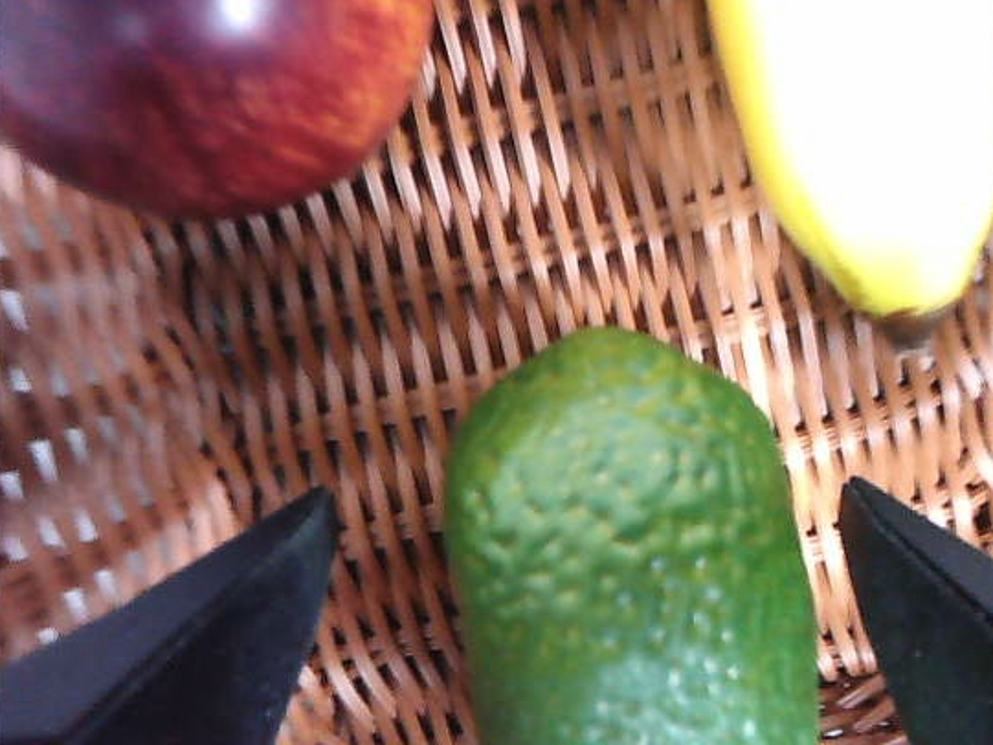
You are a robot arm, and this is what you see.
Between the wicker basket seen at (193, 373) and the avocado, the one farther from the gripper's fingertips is the wicker basket.
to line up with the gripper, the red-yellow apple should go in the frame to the right.
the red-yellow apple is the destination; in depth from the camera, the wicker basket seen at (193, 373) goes closer
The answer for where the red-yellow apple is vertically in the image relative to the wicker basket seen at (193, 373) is up.
